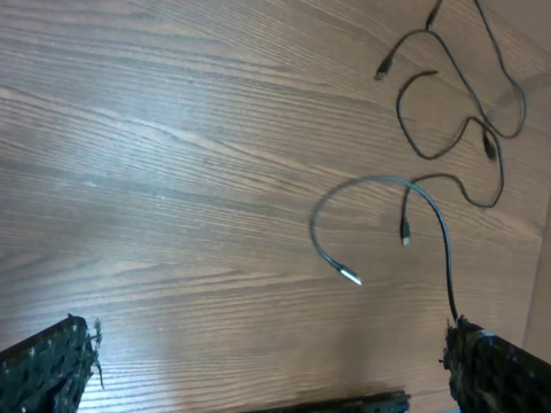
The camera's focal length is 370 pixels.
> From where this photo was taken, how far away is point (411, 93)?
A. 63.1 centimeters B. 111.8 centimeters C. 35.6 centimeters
A
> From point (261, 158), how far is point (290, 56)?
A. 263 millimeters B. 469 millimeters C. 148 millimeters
C
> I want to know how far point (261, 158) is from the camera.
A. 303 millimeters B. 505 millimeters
B
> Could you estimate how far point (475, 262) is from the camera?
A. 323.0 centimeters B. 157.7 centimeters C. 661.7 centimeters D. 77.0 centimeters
D
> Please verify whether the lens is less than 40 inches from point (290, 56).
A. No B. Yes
B
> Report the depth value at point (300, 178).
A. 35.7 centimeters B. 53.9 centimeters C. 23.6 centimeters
B
